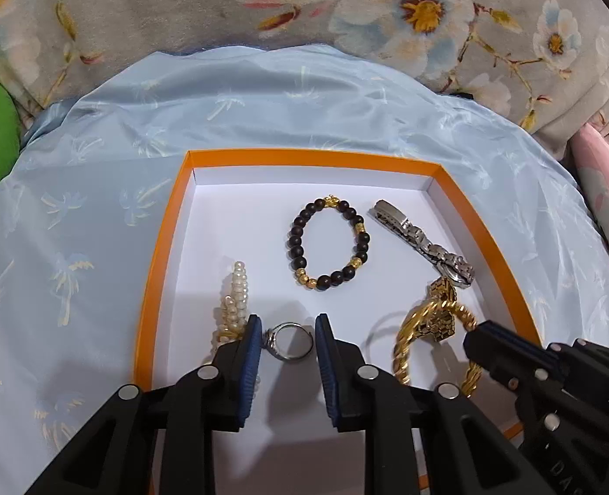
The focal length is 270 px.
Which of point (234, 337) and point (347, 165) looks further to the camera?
point (347, 165)

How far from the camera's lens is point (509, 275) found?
0.452 ft

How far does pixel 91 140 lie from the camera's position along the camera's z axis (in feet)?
0.660

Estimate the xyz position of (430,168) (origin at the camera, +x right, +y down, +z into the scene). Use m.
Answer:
(0.109, -0.068, 0.206)

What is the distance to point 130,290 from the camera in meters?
0.129

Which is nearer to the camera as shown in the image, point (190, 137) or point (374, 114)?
point (190, 137)

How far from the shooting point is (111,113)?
21.7 cm

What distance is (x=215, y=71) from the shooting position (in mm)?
232

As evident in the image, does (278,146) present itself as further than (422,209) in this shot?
Yes

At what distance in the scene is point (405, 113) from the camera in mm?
267

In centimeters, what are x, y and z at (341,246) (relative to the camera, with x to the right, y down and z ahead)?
(2.3, -0.1, 16.9)

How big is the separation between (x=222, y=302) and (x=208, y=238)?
4.6 cm

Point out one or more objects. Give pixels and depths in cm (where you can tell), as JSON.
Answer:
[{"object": "gold chain watch", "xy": [436, 326]}, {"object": "silver ring", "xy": [290, 342]}, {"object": "floral blanket", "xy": [244, 12]}, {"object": "blue palm-print cloth", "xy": [70, 230], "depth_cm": 14.3}, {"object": "dark bead bracelet", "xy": [329, 244]}, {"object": "silver watch", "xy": [423, 241], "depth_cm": 17.5}]

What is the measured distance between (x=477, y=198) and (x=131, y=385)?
30.2 centimetres

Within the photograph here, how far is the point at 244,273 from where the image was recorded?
14.3 centimetres

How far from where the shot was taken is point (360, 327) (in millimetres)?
137

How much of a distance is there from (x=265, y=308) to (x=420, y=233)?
4.68 inches

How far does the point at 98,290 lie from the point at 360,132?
10.42 inches
